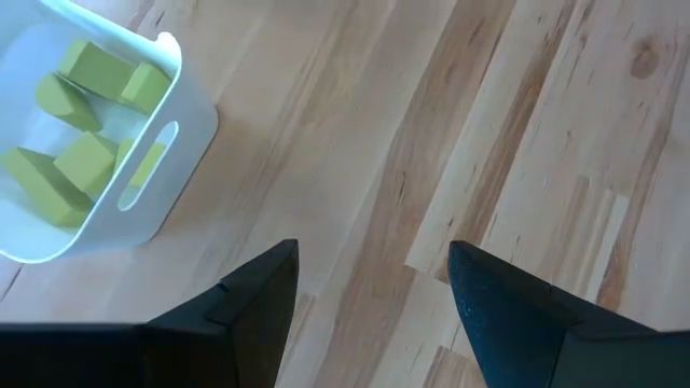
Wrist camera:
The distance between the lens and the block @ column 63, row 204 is 21.9 cm.
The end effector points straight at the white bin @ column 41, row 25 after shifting 25.0 cm to the left and 8.9 cm up.
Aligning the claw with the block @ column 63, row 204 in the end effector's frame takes 19.1 cm to the left and 2.4 cm down.
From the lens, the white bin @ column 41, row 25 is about 27.0 cm away.
